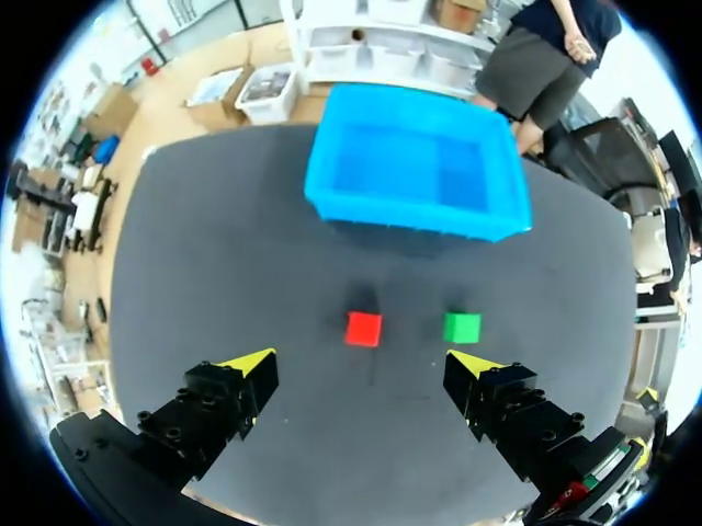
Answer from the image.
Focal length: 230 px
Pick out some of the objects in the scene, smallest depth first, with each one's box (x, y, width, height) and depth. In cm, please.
red cube: [344, 311, 38, 36], 21.5 cm
green cube: [444, 312, 38, 32], 21.7 cm
blue plastic bin: [305, 84, 227, 157], 27.3 cm
white shelf: [305, 49, 170, 50], 97.0 cm
white plastic bin: [235, 62, 63, 63], 100.5 cm

